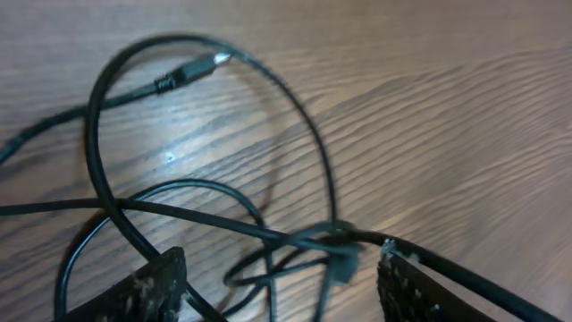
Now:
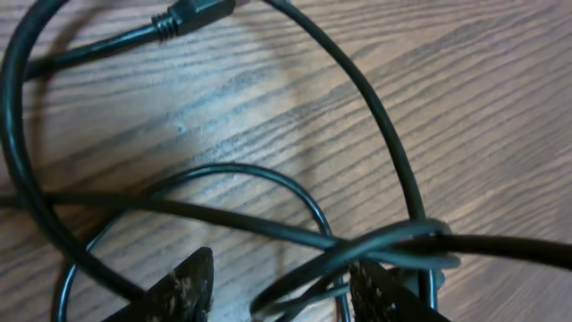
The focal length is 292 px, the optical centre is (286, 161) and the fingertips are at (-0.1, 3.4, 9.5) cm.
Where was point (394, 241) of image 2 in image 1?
[314, 233]
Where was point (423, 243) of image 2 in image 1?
[336, 237]
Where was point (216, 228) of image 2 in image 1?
[193, 232]
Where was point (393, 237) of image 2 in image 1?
[313, 231]
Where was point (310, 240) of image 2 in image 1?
[259, 233]
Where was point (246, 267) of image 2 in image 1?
[216, 262]
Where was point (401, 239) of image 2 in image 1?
[319, 232]
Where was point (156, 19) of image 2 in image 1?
[157, 81]
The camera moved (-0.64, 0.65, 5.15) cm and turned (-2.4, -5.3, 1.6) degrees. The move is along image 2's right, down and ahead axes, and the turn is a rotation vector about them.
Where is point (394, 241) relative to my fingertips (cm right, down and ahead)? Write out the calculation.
In image 1: (314, 233)
Lens distortion: small
Corrected for the turn = (314, 233) rotated by (2.4, 5.3, -1.6) degrees = (343, 220)
Shift in x = 343 − 394 = -51 px
Pixels from centre = 343 − 286 = 57 px
Depth = (focal length × move right − pixels from centre × move ahead) / shift = (292 × (-0.64) − 57 × 5.15) / (-51) = (-186.88 − 293.55) / (-51) = -480.43 / (-51) = 9.4 cm
Right of the camera = (x − centre x) × depth / focal length = (394 − 286) × 9.4 / 292 = 3.5 cm
Down from the camera = (y − centre y) × depth / focal length = (241 − 161) × 9.4 / 292 = 2.6 cm
Offset = (right, down, depth) − fingertips = (3.5, 2.6, 9.4) − (-0.1, 3.4, 9.5) = (3.6, -0.8, -0.1) cm
Between the fingers? maybe
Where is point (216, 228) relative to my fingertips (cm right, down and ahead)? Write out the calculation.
In image 1: (193, 232)
Lens distortion: small
Corrected for the turn = (193, 232) rotated by (2.4, 5.3, -1.6) degrees = (224, 220)
Shift in x = 224 − 216 = 8 px, too small to triangulate
Depth ≈ 13.7 cm
Right of the camera = (x − centre x) × depth / focal length = (216 − 286) × 13.7 / 292 = -3.3 cm
Down from the camera = (y − centre y) × depth / focal length = (228 − 161) × 13.7 / 292 = 3.1 cm
Offset = (right, down, depth) − fingertips = (-3.3, 3.1, 13.7) − (-0.1, 3.4, 9.5) = (-3.2, -0.3, 4.2) cm
Between the fingers? no
